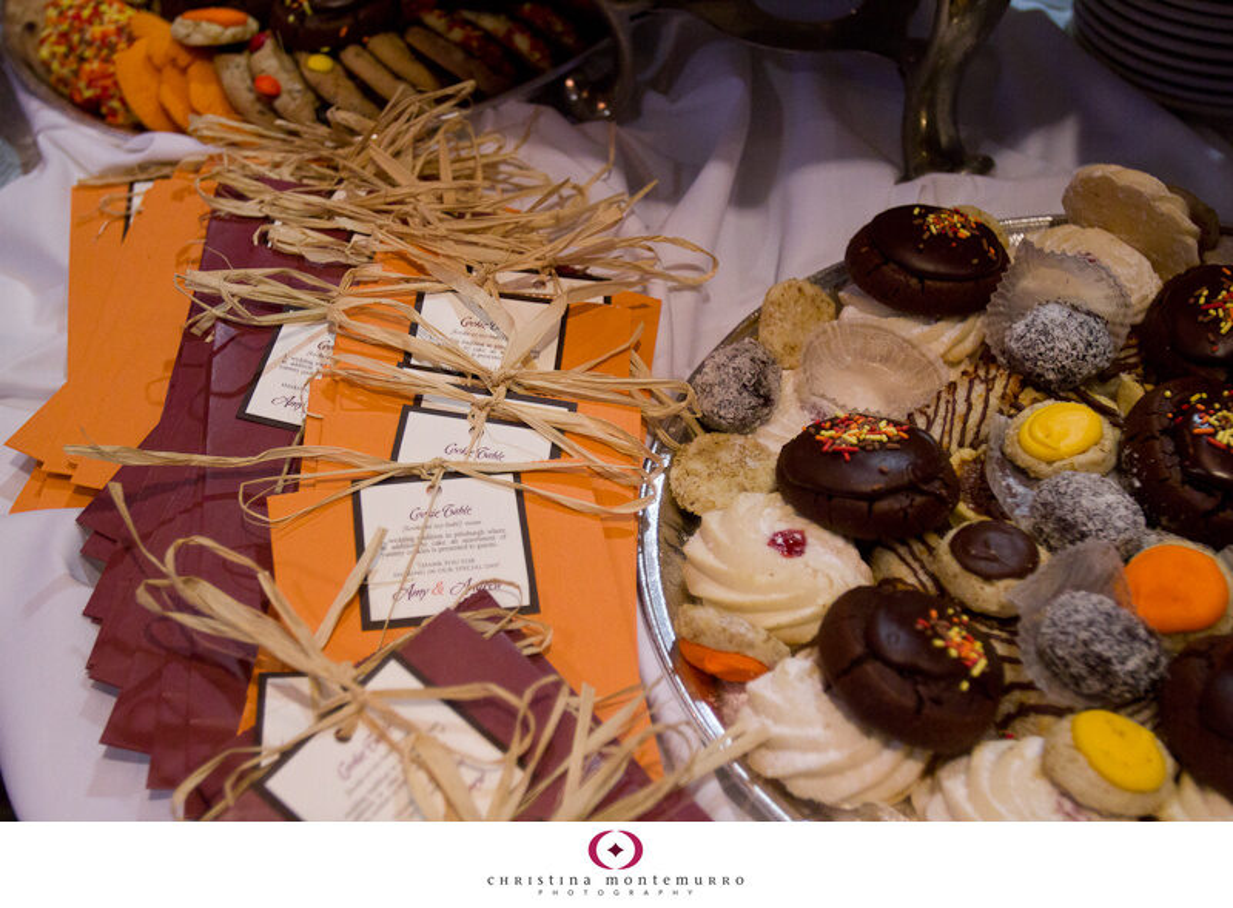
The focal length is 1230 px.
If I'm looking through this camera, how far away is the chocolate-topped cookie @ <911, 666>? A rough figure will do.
38 cm
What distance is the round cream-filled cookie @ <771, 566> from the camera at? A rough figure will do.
43 cm
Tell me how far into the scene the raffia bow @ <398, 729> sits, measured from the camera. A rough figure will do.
39 cm
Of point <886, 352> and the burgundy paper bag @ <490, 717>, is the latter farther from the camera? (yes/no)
no
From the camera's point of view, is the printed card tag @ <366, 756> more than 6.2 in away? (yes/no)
yes
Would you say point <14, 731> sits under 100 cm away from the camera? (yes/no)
yes
